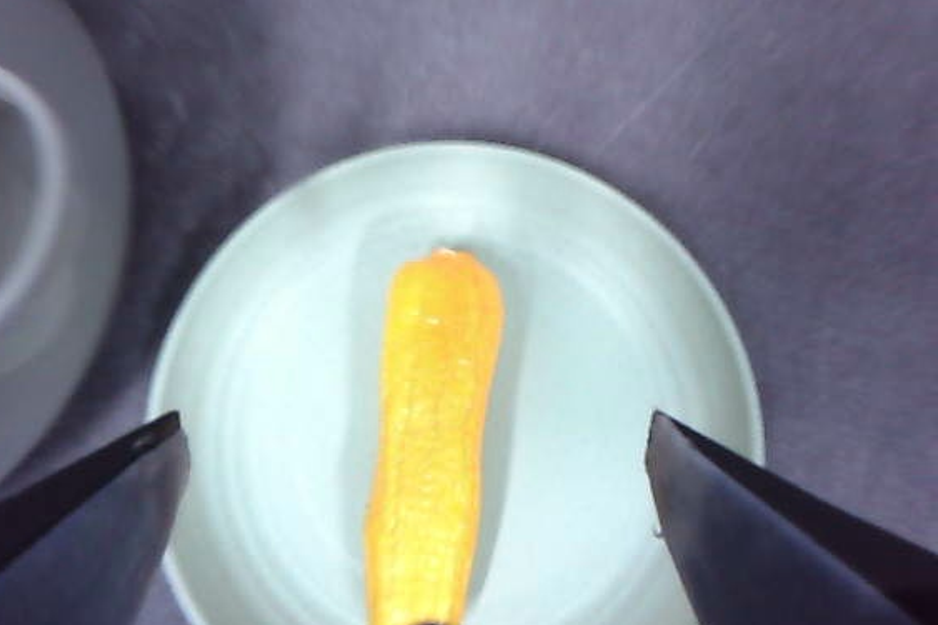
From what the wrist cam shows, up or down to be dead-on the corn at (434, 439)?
Down
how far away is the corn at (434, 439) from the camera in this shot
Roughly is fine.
23 centimeters
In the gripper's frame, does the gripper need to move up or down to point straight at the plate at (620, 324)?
Down
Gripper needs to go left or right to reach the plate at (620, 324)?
Right
